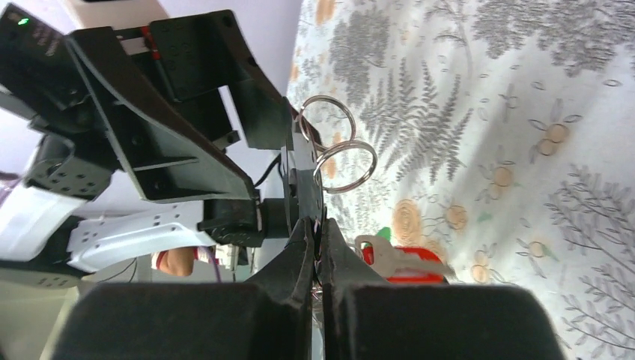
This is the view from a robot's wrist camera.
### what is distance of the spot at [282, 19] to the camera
Maybe 60.5 centimetres.

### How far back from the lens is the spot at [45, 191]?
Roughly 30.1 centimetres.

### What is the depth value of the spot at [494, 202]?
Its depth is about 18.8 centimetres.

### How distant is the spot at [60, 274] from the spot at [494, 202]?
Around 51.9 centimetres, point to point.

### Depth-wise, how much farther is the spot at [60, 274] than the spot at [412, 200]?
It's 16.4 centimetres deeper.

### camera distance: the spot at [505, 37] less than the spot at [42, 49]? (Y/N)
Y.

